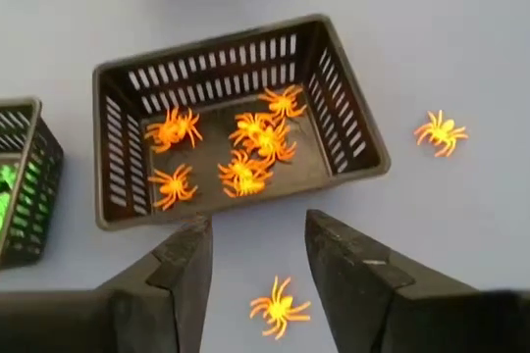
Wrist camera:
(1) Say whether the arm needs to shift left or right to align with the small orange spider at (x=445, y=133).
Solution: right
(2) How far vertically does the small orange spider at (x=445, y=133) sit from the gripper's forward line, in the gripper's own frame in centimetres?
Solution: up by 0.7 cm
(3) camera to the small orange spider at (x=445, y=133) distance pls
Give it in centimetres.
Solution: about 21.7 cm
